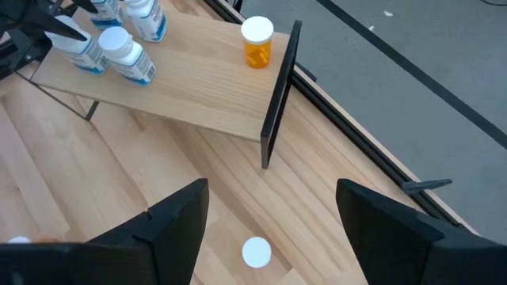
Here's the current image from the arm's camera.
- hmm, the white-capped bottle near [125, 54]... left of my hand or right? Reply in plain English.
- Relative to my fingers, the white-capped bottle near [125, 54] is on my left.
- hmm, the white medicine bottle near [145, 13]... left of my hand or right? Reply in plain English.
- Relative to my fingers, the white medicine bottle near [145, 13] is on my left.
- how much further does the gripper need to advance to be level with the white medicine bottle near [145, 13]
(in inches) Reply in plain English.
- The approach-axis offset between the TCP and the white medicine bottle near [145, 13] is 12.8 inches.
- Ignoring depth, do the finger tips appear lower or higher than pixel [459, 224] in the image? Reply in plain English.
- In the image, the finger tips appear higher than pixel [459, 224].
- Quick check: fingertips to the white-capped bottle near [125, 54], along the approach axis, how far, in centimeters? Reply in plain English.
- The white-capped bottle near [125, 54] lies ahead of the gripper tips, along the gripper axis, by 26.8 centimeters.
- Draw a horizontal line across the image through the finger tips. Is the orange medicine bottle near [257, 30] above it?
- Yes.
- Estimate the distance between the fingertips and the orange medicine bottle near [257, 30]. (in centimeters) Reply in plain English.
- The orange medicine bottle near [257, 30] lies roughly 29.9 centimeters from the fingertips.
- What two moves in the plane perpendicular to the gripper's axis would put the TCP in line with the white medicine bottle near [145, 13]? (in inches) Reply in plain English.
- The in-plane displacement from the gripper axis to the white medicine bottle near [145, 13] amounts to 6.6 inches left and 4.1 inches up.
